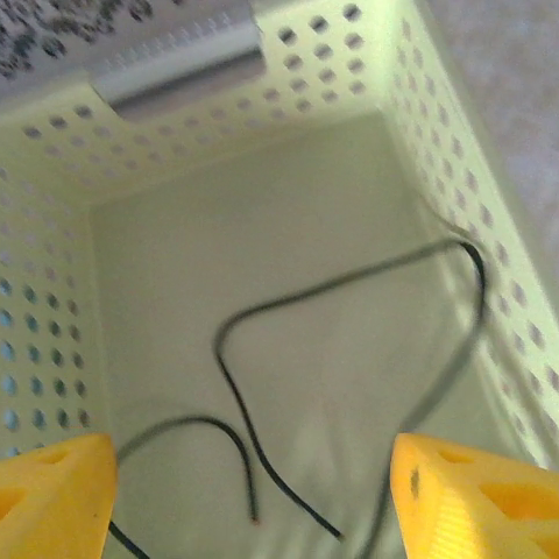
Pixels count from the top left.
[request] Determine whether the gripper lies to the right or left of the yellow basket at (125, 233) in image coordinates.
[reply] right
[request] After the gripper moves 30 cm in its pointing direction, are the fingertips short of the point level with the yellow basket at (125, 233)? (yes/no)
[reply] no
